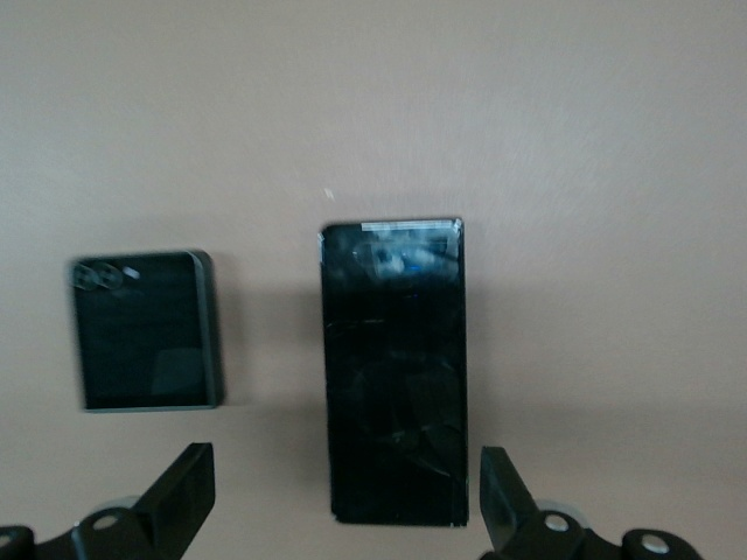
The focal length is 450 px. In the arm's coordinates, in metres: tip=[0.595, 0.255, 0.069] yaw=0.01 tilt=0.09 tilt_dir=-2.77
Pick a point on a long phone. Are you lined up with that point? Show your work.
Long phone: at (393, 373)
Going straight down, the gripper lands at: (367, 394)
Gap right in the image ≈ 0.014 m
Gap up in the image ≈ 0.010 m
Image right, in the arm's axes = (cos(yaw), sin(yaw)) = (cos(0.01), sin(0.01)) = (1.000, 0.010)
Image up, in the arm's axes = (-sin(yaw), cos(yaw)) = (-0.010, 1.000)
Move = gap right · image right + gap up · image up = 0.014 · (1.000, 0.010) + 0.010 · (-0.010, 1.000) = (0.014, 0.010) m
Target = tip + move = (0.595, 0.255) + (0.014, 0.010) = (0.609, 0.265) m
Distance to move = √(0.014² + 0.010²) = 0.017 m
Lined up (within 0.02 m)? 0.017 < 0.02, so yes
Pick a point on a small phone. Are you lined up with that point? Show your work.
Small phone: at (146, 333)
Going straight down, the gripper lands at: (367, 394)
Gap right in the image ≈ -0.115 m
Gap up in the image ≈ 0.030 m
Image right, in the arm's axes = (cos(yaw), sin(yaw)) = (cos(0.01), sin(0.01)) = (1.000, 0.010)
Image up, in the arm's axes = (-sin(yaw), cos(yaw)) = (-0.010, 1.000)
Move = gap right · image right + gap up · image up = -0.115 · (1.000, 0.010) + 0.030 · (-0.010, 1.000) = (-0.115, 0.029) m
Target = tip + move = (0.595, 0.255) + (-0.115, 0.029) = (0.480, 0.284) m
Distance to move = √((-0.115)² + 0.029²) = 0.119 m
Lined up (within 0.02 m)? 0.119 ≥ 0.02, so no
